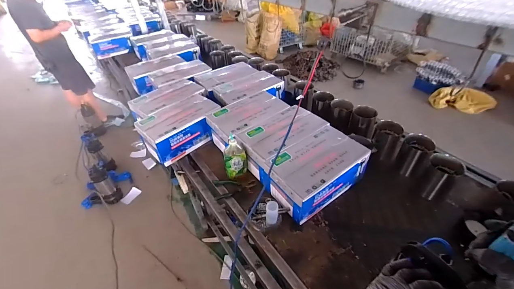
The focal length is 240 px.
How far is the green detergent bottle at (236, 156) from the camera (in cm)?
112.0
